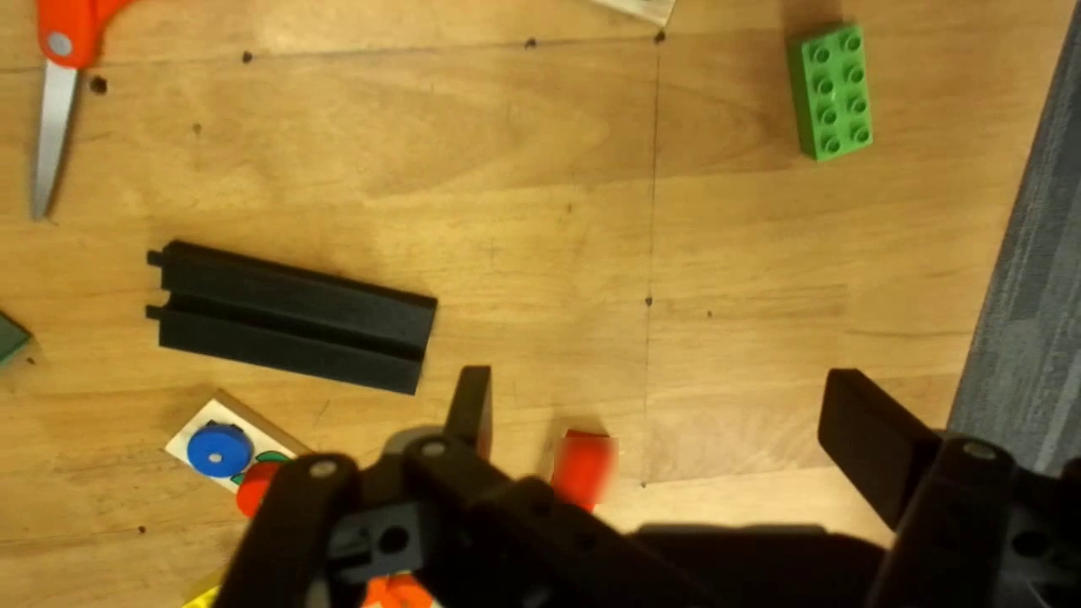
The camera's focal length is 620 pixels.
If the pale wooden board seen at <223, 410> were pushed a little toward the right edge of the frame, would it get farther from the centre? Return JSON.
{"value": "no"}
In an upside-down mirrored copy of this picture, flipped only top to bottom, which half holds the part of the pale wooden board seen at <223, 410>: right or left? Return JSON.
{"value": "left"}
